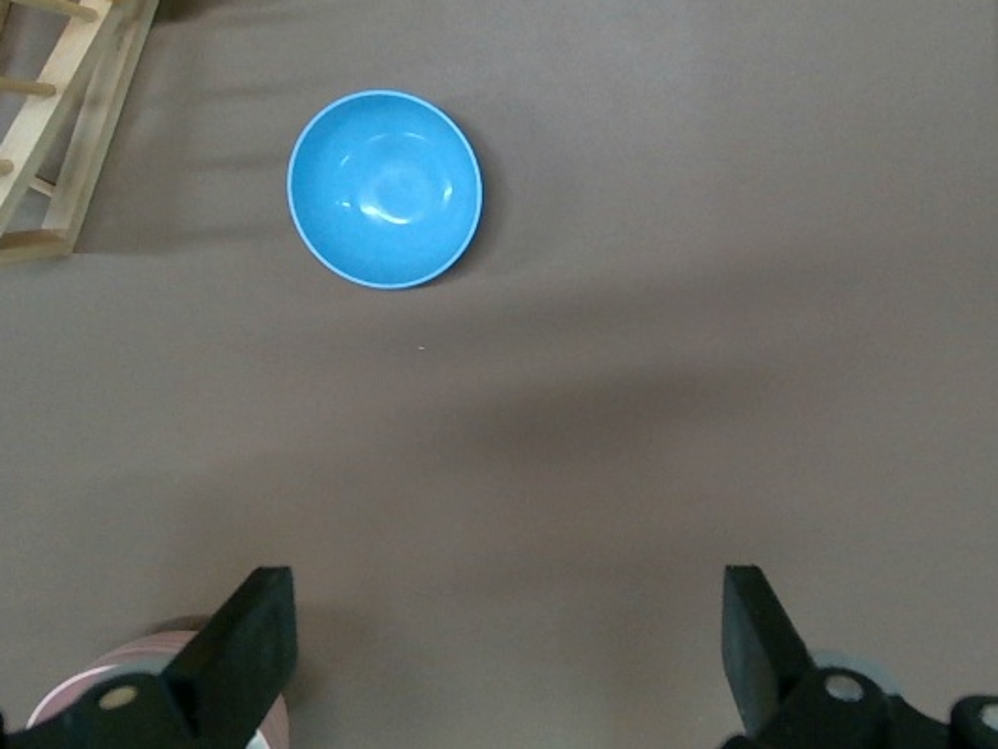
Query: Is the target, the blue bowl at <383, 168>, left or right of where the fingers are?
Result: left
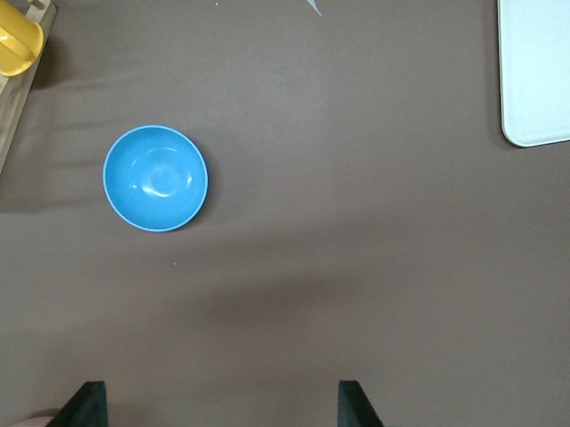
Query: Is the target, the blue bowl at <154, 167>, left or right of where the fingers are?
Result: left
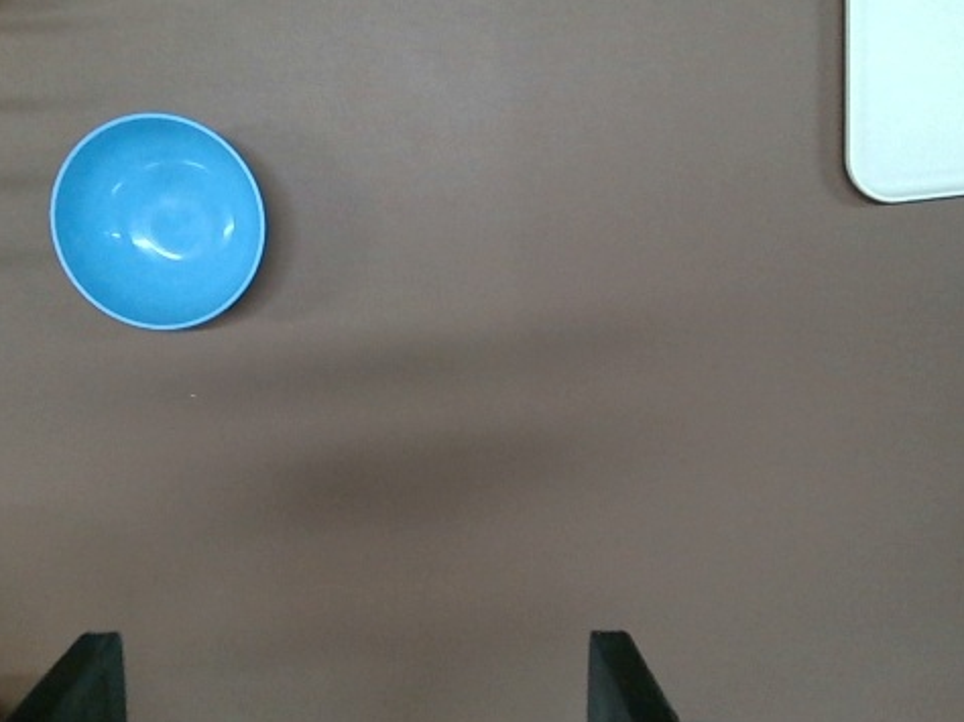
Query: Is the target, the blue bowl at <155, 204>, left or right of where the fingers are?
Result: left
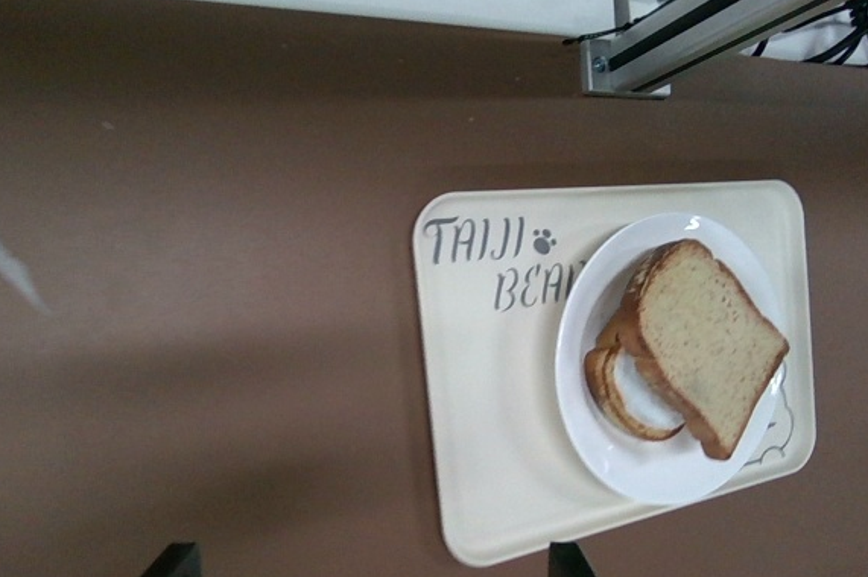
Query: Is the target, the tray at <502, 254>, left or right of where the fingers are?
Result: right
